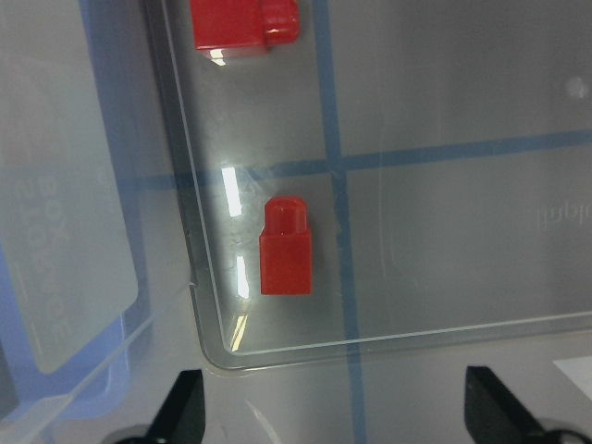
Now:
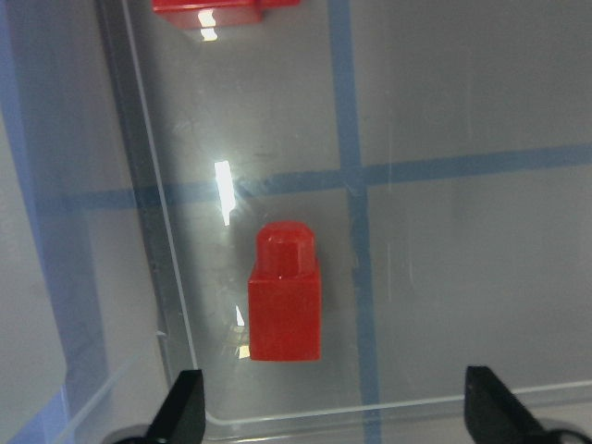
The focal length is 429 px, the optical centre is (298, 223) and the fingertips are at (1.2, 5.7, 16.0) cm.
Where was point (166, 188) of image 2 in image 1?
[197, 173]
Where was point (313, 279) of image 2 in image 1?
[306, 235]
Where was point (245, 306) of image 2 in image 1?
[256, 258]
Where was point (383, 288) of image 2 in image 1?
[359, 248]
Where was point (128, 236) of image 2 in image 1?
[170, 208]
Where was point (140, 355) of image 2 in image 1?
[175, 301]
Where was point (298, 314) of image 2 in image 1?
[295, 261]
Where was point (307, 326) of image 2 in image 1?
[302, 269]
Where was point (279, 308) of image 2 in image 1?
[282, 256]
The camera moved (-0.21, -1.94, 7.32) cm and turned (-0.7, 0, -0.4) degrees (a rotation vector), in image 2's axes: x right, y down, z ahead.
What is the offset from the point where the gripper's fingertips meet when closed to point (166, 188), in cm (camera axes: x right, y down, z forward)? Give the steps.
In image 1: (197, 173)
Lens distortion: small
With the camera's turn undone = (197, 173) rotated by (0.7, 0, 0.4) degrees = (197, 167)
Shift in x = 197 - 166 = 31 px
Pixels from centre = 197 - 298 = -101 px
Depth = (focal length * move right - pixels from centre * move ahead) / shift = (429 * (-0.21) - (-101) * 7.32) / 31 = (-90.09 - (-739.32)) / 31 = 649.23 / 31 = 20.9 cm
Right of the camera = (x - centre x) * depth / focal length = (166 - 298) * 20.9 / 429 = -6.4 cm
Down from the camera = (y - centre y) * depth / focal length = (188 - 223) * 20.9 / 429 = -1.7 cm
From the fingertips = (right, down, depth) - fingertips = (-6.4, -1.7, 20.9) - (1.2, 5.7, 16.0) = (-7.6, -7.4, 4.9) cm
Between the fingers? no
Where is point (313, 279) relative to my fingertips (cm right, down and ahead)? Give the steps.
In image 1: (306, 235)
Lens distortion: small
With the camera's turn undone = (306, 235) rotated by (0.7, 0, 0.4) degrees = (306, 230)
Shift in y = 230 - 279 = -49 px
Pixels from centre = 230 - 223 = 7 px
Depth = (focal length * move down - pixels from centre * move ahead) / shift = (429 * (-1.94) - 7 * 7.32) / (-49) = (-832.26 - 51.24) / (-49) = -883.5 / (-49) = 18.0 cm
Right of the camera = (x - centre x) * depth / focal length = (313 - 298) * 18.0 / 429 = 0.6 cm
Down from the camera = (y - centre y) * depth / focal length = (279 - 223) * 18.0 / 429 = 2.3 cm
From the fingertips = (right, down, depth) - fingertips = (0.6, 2.3, 18.0) - (1.2, 5.7, 16.0) = (-0.6, -3.4, 2.0) cm
Between the fingers? no
